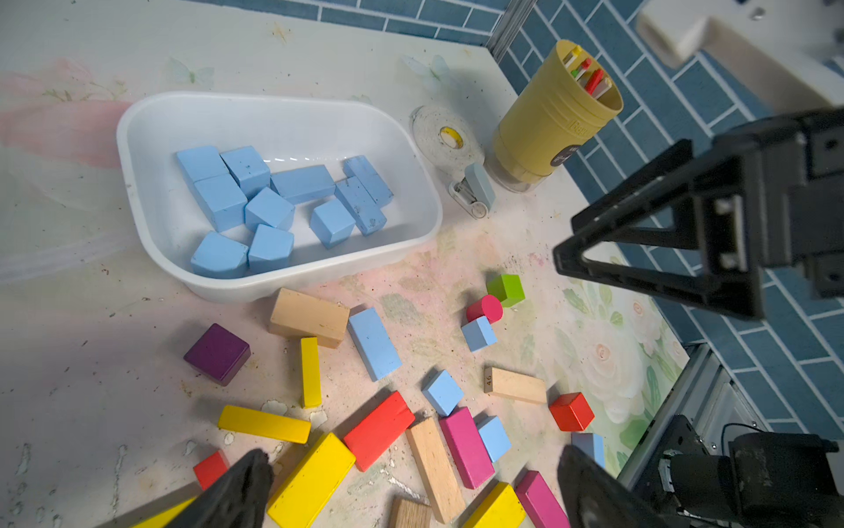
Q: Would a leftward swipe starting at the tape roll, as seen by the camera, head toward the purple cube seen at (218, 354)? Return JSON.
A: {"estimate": "yes"}
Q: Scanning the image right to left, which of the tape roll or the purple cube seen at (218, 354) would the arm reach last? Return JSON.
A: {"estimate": "the purple cube"}
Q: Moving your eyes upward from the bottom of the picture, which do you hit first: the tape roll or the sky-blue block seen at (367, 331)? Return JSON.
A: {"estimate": "the sky-blue block"}
